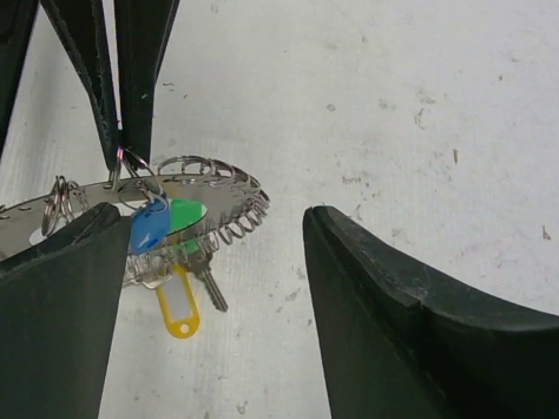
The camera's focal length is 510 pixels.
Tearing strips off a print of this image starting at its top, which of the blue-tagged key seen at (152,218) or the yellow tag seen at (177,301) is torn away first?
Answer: the blue-tagged key
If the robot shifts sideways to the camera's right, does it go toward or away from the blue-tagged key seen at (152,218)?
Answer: away from
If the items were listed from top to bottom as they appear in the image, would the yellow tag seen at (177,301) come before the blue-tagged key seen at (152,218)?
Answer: no
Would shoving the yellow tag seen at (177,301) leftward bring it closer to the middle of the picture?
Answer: no
